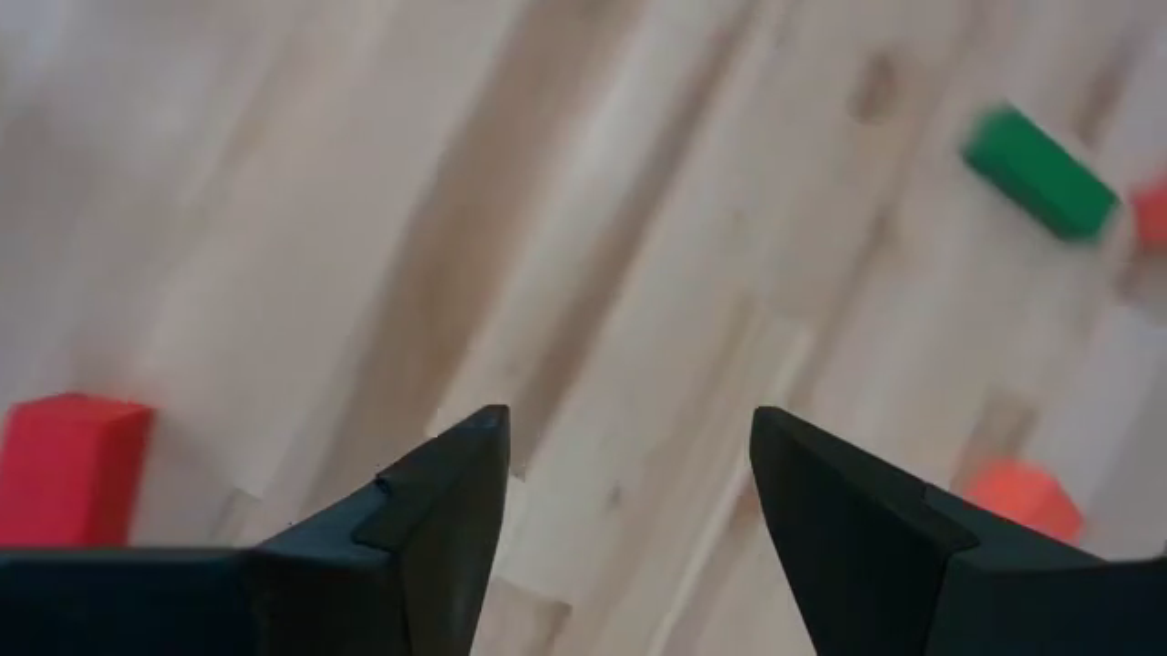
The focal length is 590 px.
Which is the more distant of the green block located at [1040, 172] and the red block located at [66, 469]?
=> green block
